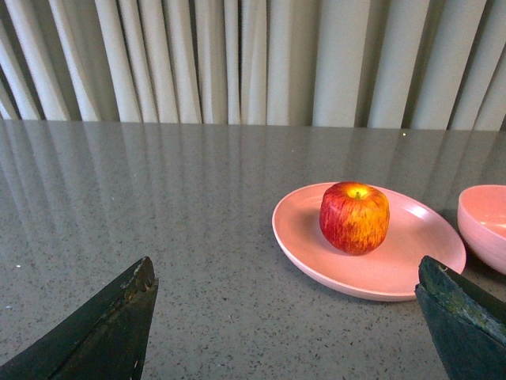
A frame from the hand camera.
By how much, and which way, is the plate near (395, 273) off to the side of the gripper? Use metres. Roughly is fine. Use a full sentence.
The arm's lateral step to align the jaws with the plate near (395, 273) is 0.13m right.
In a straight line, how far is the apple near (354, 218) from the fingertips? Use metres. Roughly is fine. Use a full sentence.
From the end effector fingertips to the apple near (354, 218) it is 0.21m.
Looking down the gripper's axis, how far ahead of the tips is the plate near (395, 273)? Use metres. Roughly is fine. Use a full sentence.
Only counting the approach direction, the plate near (395, 273) is forward of the fingertip plane by 0.15m.
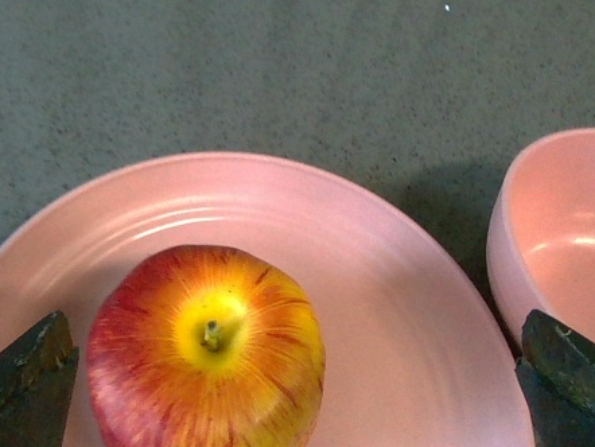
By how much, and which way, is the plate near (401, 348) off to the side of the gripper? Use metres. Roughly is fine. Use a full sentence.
The arm's lateral step to align the jaws with the plate near (401, 348) is 0.05m right.
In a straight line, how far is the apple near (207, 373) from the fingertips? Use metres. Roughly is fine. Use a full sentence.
From the end effector fingertips to the apple near (207, 373) it is 0.04m.
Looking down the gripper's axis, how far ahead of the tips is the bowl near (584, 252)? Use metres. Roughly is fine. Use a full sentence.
Only counting the approach direction, the bowl near (584, 252) is forward of the fingertip plane by 0.13m.
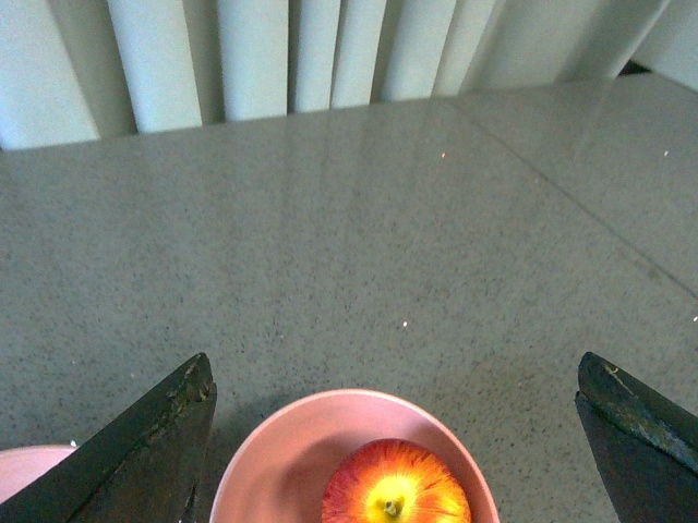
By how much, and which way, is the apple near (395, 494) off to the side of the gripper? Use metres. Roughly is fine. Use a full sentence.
The arm's lateral step to align the jaws with the apple near (395, 494) is 0.01m right.
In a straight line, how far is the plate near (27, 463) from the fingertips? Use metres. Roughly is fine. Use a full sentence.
From the end effector fingertips to the plate near (27, 463) it is 0.22m.
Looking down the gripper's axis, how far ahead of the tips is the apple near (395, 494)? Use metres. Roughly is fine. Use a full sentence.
Only counting the approach direction, the apple near (395, 494) is forward of the fingertip plane by 0.04m.
